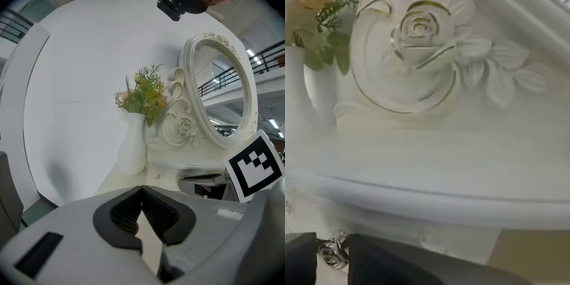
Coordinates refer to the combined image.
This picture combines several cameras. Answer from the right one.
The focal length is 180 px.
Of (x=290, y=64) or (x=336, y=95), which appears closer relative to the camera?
(x=290, y=64)

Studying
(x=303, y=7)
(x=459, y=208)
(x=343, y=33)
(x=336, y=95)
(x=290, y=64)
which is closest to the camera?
(x=459, y=208)

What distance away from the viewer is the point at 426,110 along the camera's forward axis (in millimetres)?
194

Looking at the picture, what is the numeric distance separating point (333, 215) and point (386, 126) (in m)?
0.124

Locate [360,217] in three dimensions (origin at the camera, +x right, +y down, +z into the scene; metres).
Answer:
(-0.038, 0.046, 0.099)

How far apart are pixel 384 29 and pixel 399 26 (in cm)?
2.1

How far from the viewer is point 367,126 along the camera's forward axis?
208 mm

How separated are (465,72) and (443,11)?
6.1cm

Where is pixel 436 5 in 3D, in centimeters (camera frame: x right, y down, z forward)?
(2.1, -12.9, 16.0)

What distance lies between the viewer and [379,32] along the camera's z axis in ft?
0.572

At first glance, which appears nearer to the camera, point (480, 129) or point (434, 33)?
point (434, 33)

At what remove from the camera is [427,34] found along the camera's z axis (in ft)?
0.526

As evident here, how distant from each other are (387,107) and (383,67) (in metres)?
0.042

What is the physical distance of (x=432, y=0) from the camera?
0.162m

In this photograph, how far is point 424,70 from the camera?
177 mm

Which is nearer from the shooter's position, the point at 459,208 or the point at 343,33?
the point at 459,208

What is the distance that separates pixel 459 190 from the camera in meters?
0.077

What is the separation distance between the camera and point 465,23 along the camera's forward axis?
16.8 cm

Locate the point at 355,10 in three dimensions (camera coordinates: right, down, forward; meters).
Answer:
(-0.068, -0.159, 0.174)

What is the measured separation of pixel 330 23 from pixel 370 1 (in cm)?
6.0

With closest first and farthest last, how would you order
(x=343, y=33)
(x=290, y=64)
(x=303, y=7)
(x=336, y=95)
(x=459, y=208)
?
(x=459, y=208)
(x=303, y=7)
(x=290, y=64)
(x=343, y=33)
(x=336, y=95)

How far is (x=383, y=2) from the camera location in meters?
0.167

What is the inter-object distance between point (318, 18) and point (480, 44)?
174 millimetres
